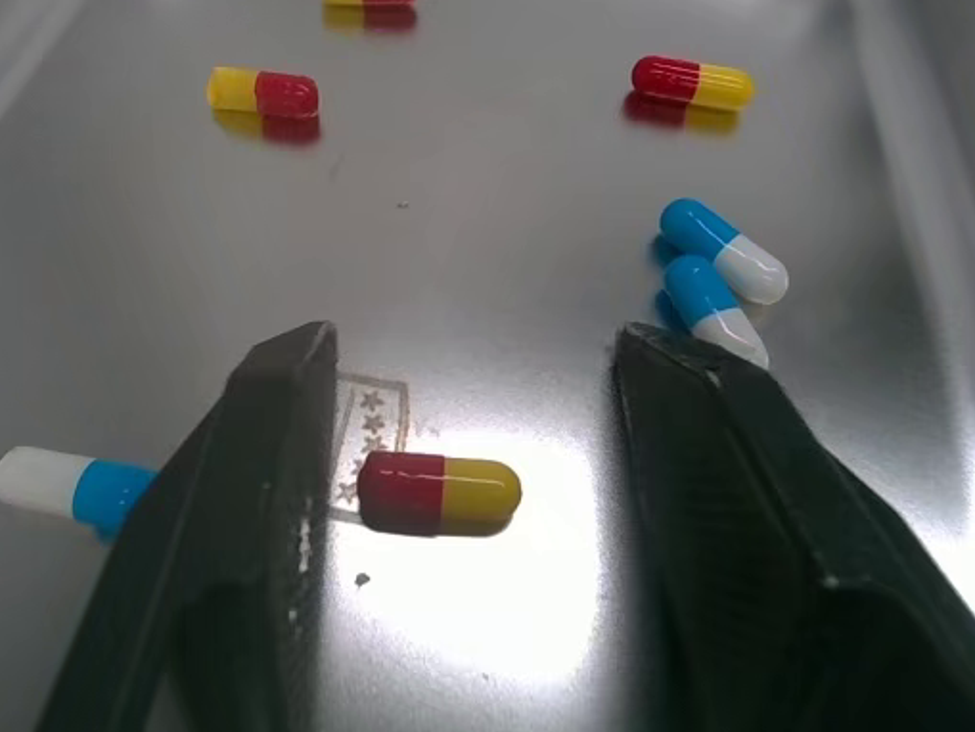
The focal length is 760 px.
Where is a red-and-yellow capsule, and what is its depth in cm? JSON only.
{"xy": [412, 493], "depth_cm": 9.1}
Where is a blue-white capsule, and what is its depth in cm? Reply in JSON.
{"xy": [85, 489], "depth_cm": 9.4}
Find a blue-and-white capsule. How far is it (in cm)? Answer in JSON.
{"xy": [692, 227], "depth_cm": 11.3}
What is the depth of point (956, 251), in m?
0.113
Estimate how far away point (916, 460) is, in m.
0.096
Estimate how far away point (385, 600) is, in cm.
8.7
